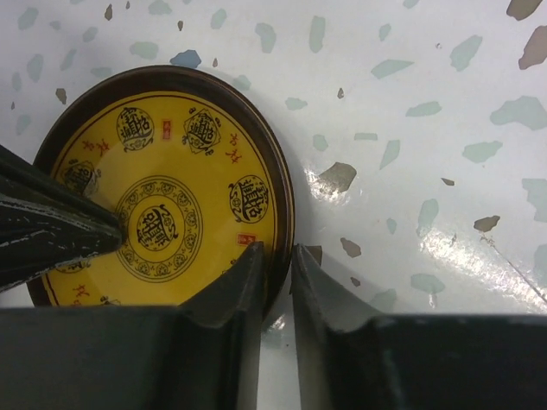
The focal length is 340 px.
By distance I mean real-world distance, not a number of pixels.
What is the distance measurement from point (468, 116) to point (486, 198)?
0.123ft

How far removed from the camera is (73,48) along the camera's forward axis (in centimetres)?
22.4

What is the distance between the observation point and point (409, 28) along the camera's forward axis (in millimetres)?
161

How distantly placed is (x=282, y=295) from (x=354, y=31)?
13.7cm

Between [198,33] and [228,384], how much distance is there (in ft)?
0.628

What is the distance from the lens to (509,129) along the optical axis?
0.145 metres

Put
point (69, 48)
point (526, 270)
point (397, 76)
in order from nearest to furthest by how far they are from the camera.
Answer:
point (526, 270) < point (397, 76) < point (69, 48)

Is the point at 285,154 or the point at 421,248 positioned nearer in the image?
the point at 421,248

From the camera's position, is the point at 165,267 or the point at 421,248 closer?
the point at 421,248

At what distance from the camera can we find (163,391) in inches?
1.30

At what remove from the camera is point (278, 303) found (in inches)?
6.65

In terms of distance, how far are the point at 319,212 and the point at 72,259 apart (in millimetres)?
119

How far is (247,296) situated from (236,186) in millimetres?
85

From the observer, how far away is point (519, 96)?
144mm

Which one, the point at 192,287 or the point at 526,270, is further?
the point at 192,287

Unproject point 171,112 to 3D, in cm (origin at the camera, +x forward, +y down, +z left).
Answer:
(17.7, -4.8, 5.3)

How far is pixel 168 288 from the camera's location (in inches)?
6.87

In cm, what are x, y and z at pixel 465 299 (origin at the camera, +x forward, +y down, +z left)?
(14.4, 4.1, -8.3)

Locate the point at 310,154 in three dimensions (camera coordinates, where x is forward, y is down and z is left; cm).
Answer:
(17.0, -2.5, -1.9)

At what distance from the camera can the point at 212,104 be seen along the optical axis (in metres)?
0.167

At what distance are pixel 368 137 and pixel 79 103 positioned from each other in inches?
5.99

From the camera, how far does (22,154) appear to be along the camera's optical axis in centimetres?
22.9

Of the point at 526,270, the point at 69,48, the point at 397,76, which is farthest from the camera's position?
the point at 69,48
